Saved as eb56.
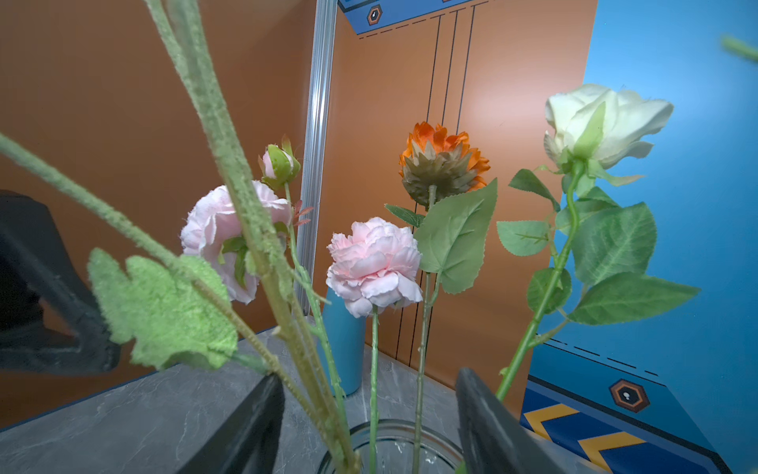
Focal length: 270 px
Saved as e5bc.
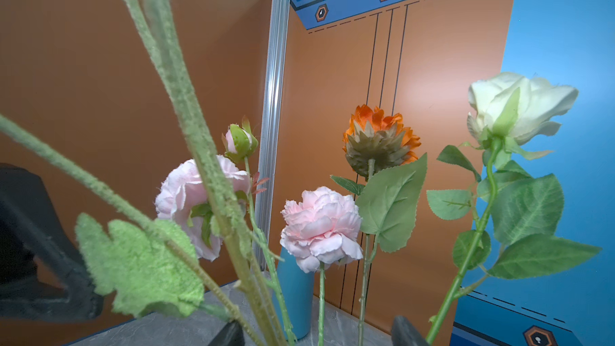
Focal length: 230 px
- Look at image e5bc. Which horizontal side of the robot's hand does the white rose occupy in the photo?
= right
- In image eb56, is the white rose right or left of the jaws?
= right
